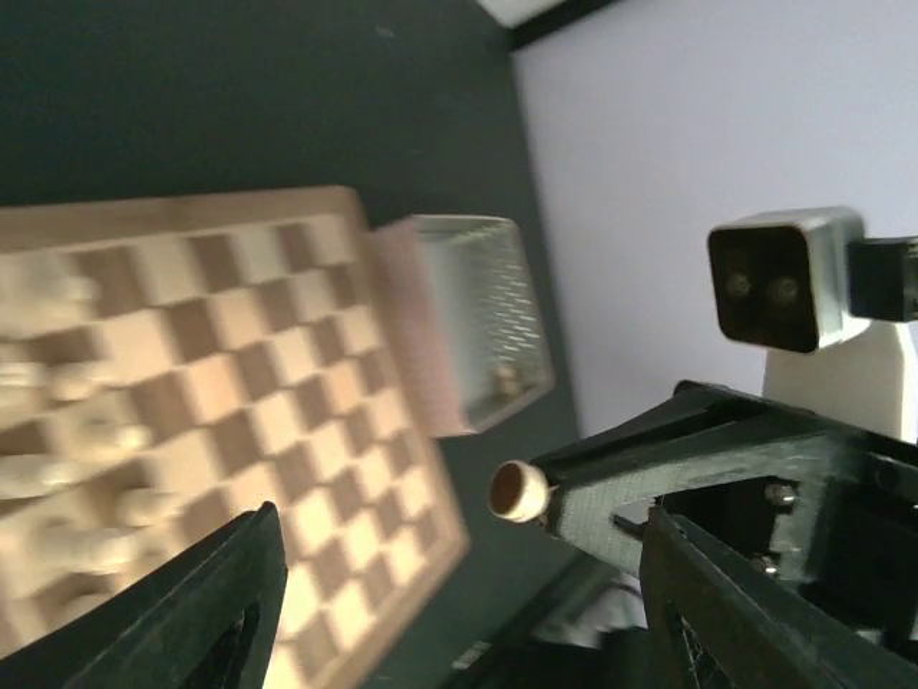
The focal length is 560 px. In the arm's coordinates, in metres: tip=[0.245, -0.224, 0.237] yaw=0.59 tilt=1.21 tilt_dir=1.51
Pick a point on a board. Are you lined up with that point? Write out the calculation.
Board: pixel (234, 322)
Spot straight below the gripper: left of the picture
Offset right in the picture: about 0.076 m
Offset up in the picture: about 0.120 m
Picture right, in the arm's axes = (cos(yaw), sin(yaw)) = (cos(0.59), sin(0.59)) = (0.831, 0.556)
Picture up, in the arm's axes = (-sin(yaw), cos(yaw)) = (-0.556, 0.831)
Move = offset right * picture right + offset up * picture up = 0.076 * (0.831, 0.556) + 0.120 * (-0.556, 0.831) = (-0.004, 0.142) m
Goal = tip + move = (0.245, -0.224) + (-0.004, 0.142) = (0.241, -0.082) m
Distance to move = sqrt((-0.004)^2 + 0.142^2) = 0.142 m
Lined up (within 0.02 m)? 0.142 >= 0.02, so no
